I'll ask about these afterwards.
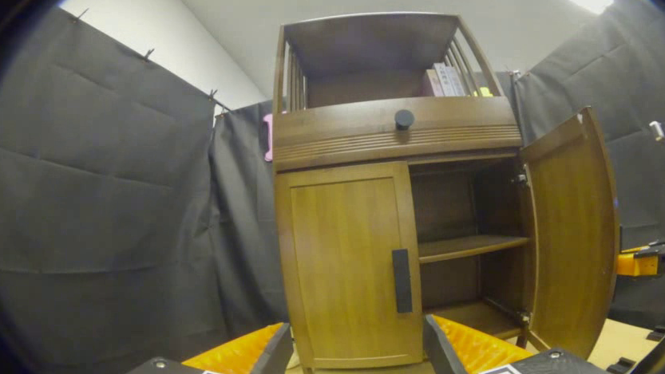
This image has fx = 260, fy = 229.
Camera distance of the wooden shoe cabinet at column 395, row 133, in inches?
21.3 in
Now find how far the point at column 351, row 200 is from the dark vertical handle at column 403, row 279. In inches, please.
8.4 in
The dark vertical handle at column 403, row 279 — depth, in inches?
18.3 in
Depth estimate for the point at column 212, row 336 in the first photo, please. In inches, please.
37.2 in
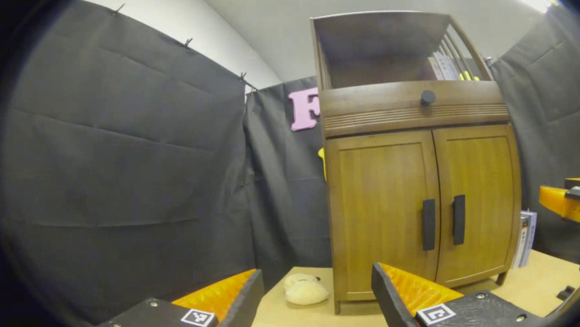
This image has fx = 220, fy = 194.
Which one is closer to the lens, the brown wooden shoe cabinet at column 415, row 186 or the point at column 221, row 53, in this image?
the brown wooden shoe cabinet at column 415, row 186
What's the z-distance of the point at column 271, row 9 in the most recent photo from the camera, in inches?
71.3 in
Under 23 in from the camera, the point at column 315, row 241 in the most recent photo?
no
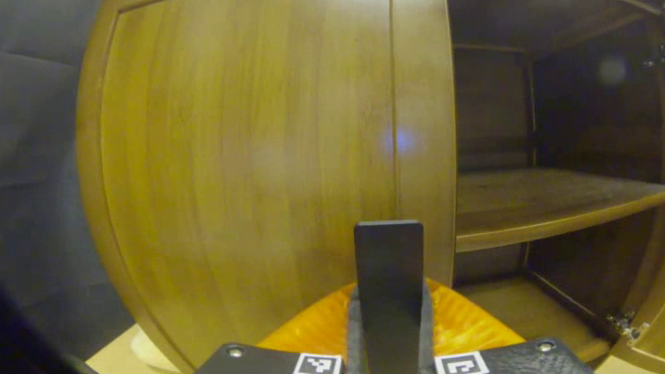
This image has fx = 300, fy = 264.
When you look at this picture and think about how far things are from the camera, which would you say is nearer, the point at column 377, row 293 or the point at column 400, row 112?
the point at column 377, row 293
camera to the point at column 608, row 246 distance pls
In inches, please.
10.1 in
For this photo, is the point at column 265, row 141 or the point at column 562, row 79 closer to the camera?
the point at column 265, row 141
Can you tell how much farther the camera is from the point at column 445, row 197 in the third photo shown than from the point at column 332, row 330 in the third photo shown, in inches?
2.2 in
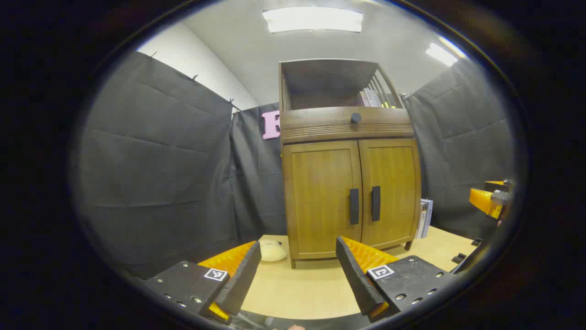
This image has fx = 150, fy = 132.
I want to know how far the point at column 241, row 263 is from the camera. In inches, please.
3.6 in
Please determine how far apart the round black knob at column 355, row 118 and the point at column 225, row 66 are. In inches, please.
102.8 in
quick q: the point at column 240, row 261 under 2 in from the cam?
no
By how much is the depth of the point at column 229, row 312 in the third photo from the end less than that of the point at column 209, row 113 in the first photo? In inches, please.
56.0 in
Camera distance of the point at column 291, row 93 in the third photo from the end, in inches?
61.5 in
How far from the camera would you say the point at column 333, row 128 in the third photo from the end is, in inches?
22.3 in
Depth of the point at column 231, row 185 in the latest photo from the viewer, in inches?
51.7 in
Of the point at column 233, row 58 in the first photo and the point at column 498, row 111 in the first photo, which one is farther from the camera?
the point at column 233, row 58 in the first photo
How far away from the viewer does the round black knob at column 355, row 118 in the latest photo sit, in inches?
16.8 in
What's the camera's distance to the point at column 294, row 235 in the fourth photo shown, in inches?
18.3 in
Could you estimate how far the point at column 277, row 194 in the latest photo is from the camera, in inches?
51.8 in
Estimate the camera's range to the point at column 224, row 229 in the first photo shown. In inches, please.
51.0 in
